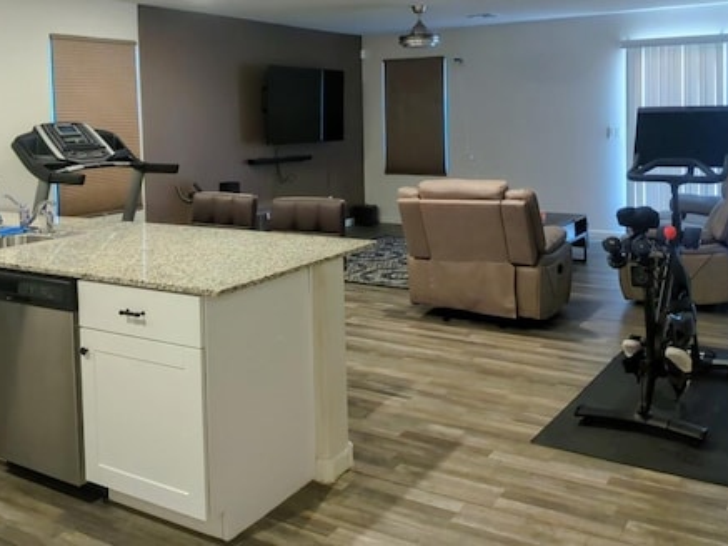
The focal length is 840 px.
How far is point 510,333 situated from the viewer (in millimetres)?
5235

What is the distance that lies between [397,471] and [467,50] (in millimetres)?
7236

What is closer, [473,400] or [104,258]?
[104,258]

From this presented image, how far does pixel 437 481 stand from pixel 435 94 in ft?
24.0

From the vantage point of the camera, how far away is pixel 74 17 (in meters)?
6.36

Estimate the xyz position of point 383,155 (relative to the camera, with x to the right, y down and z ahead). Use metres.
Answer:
(0.24, -1.43, 10.32)

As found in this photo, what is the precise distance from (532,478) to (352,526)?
2.50ft

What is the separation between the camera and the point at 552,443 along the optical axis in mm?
3493

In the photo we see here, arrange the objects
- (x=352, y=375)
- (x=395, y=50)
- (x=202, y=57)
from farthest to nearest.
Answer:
(x=395, y=50) → (x=202, y=57) → (x=352, y=375)

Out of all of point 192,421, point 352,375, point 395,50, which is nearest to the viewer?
point 192,421

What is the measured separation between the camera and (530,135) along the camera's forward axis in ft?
30.8

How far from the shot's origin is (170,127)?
7.49 metres

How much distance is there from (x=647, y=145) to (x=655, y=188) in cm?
284

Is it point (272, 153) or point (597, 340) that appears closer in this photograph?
point (597, 340)

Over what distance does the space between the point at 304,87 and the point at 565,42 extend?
281 cm

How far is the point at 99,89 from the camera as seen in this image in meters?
6.66

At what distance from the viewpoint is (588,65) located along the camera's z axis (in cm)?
887

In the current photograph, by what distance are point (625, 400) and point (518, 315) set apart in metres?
1.34

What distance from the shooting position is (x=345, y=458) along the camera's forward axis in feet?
10.6

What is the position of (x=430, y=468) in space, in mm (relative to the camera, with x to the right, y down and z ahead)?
(258, 758, 3273)

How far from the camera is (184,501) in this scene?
2702mm

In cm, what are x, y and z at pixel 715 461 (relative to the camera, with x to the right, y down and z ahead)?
(135, 73, 326)

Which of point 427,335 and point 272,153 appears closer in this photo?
point 427,335
